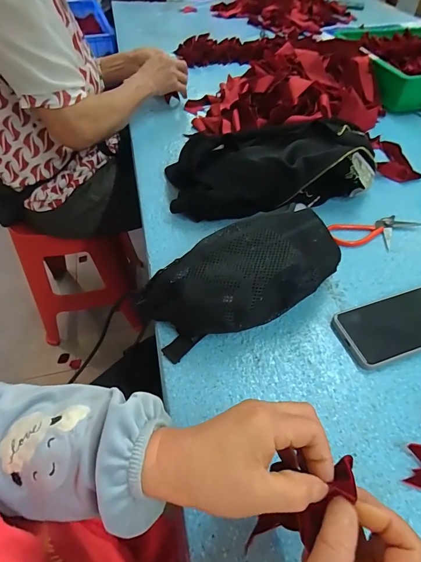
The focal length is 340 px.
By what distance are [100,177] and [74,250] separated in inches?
9.84

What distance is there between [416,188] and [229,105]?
41.0cm

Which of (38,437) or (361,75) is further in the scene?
(361,75)

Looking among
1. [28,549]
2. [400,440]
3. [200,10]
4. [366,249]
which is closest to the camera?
[28,549]

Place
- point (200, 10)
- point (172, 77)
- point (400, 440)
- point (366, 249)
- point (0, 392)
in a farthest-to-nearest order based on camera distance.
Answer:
point (200, 10) → point (172, 77) → point (366, 249) → point (400, 440) → point (0, 392)

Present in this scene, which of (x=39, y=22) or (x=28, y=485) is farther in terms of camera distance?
(x=39, y=22)

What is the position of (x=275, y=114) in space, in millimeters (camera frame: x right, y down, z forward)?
(127, -321, 654)

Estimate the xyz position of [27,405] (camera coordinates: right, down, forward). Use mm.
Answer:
(-150, 102, 276)

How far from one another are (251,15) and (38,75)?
1.087 meters

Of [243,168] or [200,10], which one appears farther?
[200,10]

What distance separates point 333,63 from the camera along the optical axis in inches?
29.66

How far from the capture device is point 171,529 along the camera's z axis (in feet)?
1.377

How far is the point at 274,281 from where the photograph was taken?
1.229 ft

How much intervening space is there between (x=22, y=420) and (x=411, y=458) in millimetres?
354

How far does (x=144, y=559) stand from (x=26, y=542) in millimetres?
227

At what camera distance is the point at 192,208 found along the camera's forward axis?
0.542 metres

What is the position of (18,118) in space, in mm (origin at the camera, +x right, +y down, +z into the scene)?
(-368, -311, 646)

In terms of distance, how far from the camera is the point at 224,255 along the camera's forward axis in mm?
391

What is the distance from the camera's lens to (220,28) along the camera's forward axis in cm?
129.7

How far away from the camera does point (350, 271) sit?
0.483 metres

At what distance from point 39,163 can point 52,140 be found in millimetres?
55

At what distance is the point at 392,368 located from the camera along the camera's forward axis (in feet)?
1.276

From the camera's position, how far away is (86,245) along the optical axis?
91.8 centimetres
